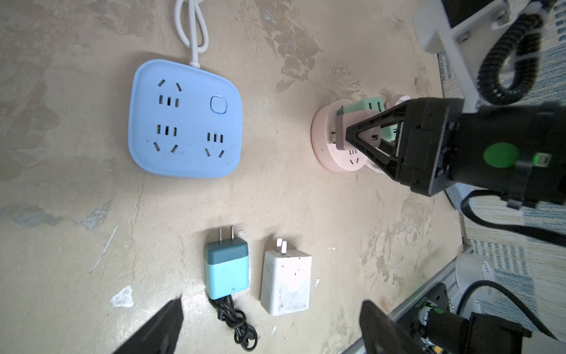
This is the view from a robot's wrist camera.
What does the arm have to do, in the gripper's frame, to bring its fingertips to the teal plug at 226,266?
Left: 4.7cm, down: 7.8cm, forward: 7.2cm.
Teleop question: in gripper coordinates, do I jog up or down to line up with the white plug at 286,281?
Down.
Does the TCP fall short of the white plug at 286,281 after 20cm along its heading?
No.
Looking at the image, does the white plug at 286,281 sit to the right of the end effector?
Yes.
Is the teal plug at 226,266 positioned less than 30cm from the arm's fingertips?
Yes.
